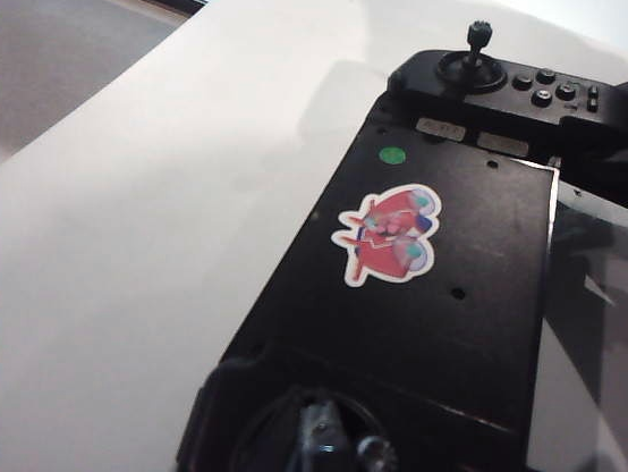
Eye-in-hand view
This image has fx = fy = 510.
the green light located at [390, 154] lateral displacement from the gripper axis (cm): right by 2.1
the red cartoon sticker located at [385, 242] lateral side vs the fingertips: right
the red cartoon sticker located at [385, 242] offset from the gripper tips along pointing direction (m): 0.077
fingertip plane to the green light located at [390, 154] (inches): 4.5
